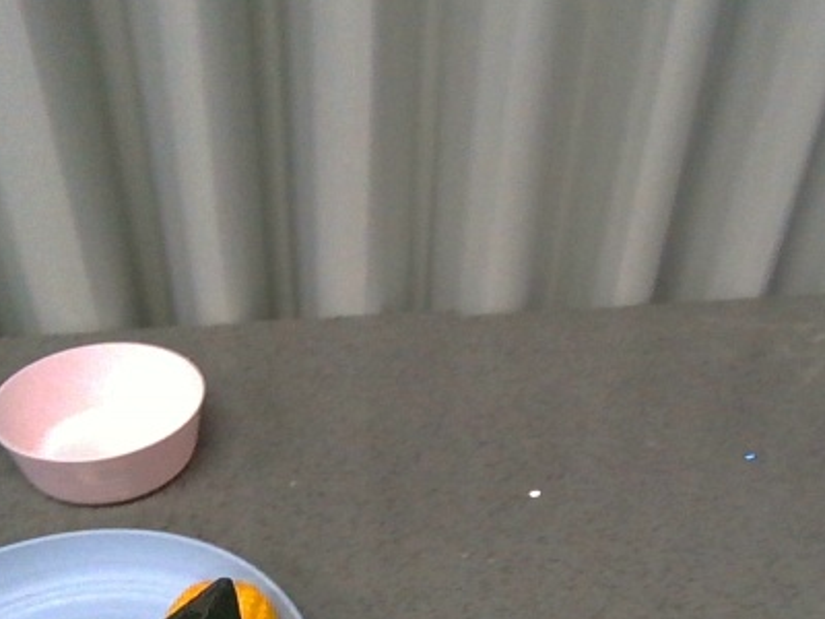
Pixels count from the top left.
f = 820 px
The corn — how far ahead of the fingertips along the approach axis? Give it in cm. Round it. 20cm
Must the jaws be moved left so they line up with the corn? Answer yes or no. Yes
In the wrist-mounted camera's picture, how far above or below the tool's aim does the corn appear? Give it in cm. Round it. 19cm down
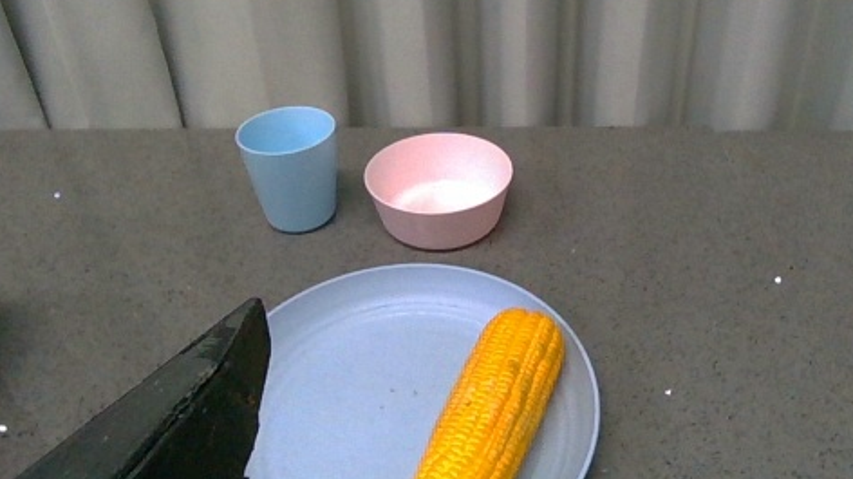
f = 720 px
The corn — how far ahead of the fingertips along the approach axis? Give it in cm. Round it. 18cm
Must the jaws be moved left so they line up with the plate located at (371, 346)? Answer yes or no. Yes
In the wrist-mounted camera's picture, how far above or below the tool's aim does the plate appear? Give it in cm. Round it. 27cm down
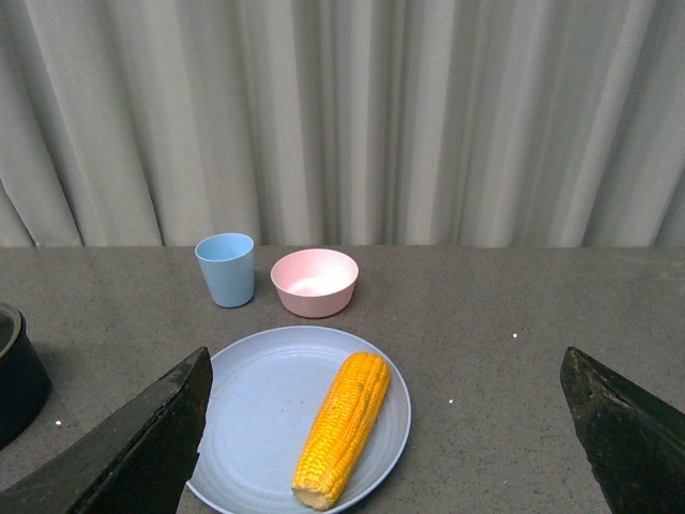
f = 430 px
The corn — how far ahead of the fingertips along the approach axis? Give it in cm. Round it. 18cm
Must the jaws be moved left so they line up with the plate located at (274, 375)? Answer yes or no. Yes
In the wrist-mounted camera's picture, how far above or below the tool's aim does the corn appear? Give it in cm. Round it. 23cm down
